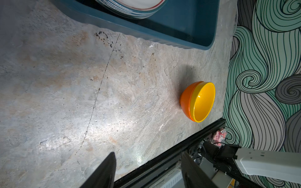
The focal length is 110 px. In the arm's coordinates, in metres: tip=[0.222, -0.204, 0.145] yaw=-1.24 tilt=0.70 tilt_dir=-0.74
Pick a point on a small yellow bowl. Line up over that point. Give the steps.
Small yellow bowl: pixel (203, 102)
Where the gripper would land: (103, 115)
Offset right in the image ≈ 0.294 m
Offset up in the image ≈ -0.003 m
Image right, in the arm's axes = (cos(yaw), sin(yaw)) = (cos(-1.24), sin(-1.24)) = (0.325, -0.946)
Image up, in the arm's axes = (-sin(yaw), cos(yaw)) = (0.946, 0.325)
Move = offset right × image right + offset up × image up = 0.294 × (0.325, -0.946) + (-0.003) × (0.946, 0.325) = (0.093, -0.279) m
Goal = tip + move = (0.222, -0.204) + (0.093, -0.279) = (0.315, -0.483) m
Length of the move = √(0.093² + (-0.279)²) = 0.294 m
Lined up before moving (within 0.02 m)? 0.294 ≥ 0.02, so no
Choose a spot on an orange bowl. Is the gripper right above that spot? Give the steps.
Orange bowl: pixel (186, 100)
Where the gripper would land: (103, 115)
Offset right in the image ≈ 0.204 m
Offset up in the image ≈ 0.010 m
Image right, in the arm's axes = (cos(yaw), sin(yaw)) = (cos(-1.24), sin(-1.24)) = (0.325, -0.946)
Image up, in the arm's axes = (-sin(yaw), cos(yaw)) = (0.946, 0.325)
Move = offset right × image right + offset up × image up = 0.204 × (0.325, -0.946) + 0.010 × (0.946, 0.325) = (0.076, -0.190) m
Goal = tip + move = (0.222, -0.204) + (0.076, -0.190) = (0.298, -0.394) m
Length of the move = √(0.076² + (-0.190)²) = 0.205 m
Lined up (within 0.02 m)? 0.205 ≥ 0.02, so no
